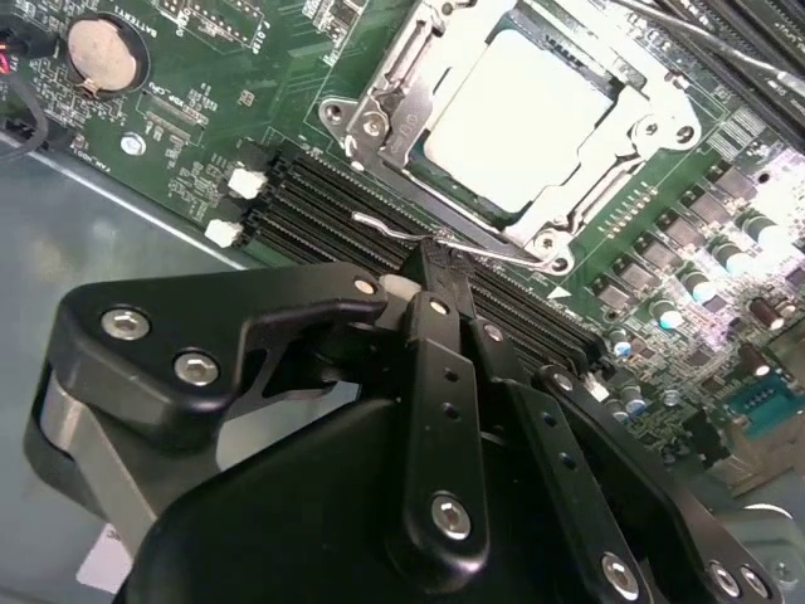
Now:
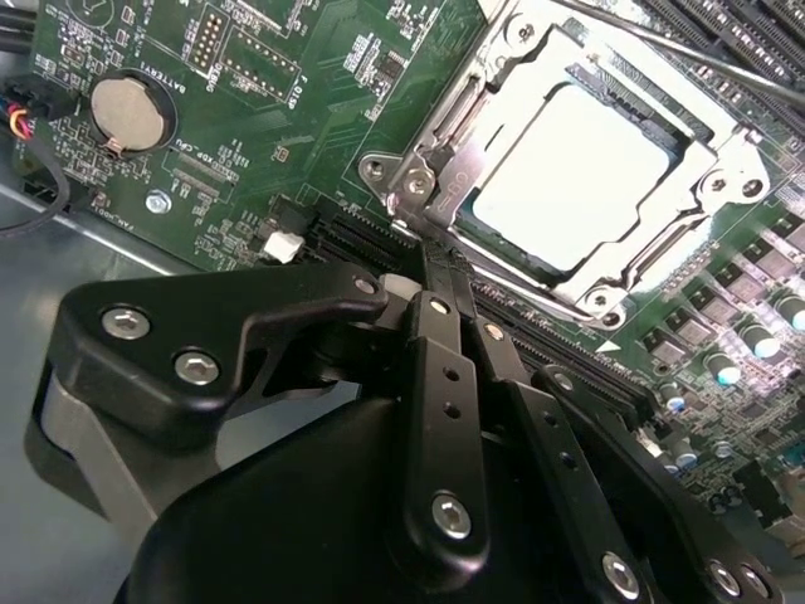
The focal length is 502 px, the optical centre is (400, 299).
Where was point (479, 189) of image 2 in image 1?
[429, 131]
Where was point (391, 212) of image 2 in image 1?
[349, 154]
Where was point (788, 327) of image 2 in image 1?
[725, 274]
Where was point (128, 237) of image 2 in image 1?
[106, 178]
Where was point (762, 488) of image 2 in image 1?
[707, 434]
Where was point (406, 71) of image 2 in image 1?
[361, 17]
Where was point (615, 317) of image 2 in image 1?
[564, 263]
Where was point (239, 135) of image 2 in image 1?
[208, 79]
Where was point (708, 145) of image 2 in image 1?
[642, 91]
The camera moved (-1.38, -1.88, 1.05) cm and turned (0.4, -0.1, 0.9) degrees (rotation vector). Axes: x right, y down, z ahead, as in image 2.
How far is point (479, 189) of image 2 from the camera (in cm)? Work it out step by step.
Match in image 1: (429, 131)
Lens distortion: small
Without the rotation = (429, 131) rotated by (-0.4, 0.1, -0.9) degrees = (427, 134)
Disparity in y = 134 - 189 = -55 px
Pixels from centre = 134 - 299 = -165 px
Depth = (focal length * move down - pixels from centre * move ahead) / disparity = (502 * (-1.88) - (-165) * 1.05) / (-55) = (-943.76 - (-173.25)) / (-55) = -770.51 / (-55) = 14.0 cm
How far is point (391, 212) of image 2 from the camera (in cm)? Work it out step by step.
Match in image 1: (349, 154)
Lens distortion: small
Without the rotation = (349, 154) rotated by (-0.4, 0.1, -0.9) degrees = (348, 159)
Disparity in y = 159 - 212 = -53 px
Pixels from centre = 159 - 299 = -140 px
Depth = (focal length * move down - pixels from centre * move ahead) / disparity = (502 * (-1.88) - (-140) * 1.05) / (-53) = (-943.76 - (-147)) / (-53) = -796.76 / (-53) = 15.0 cm
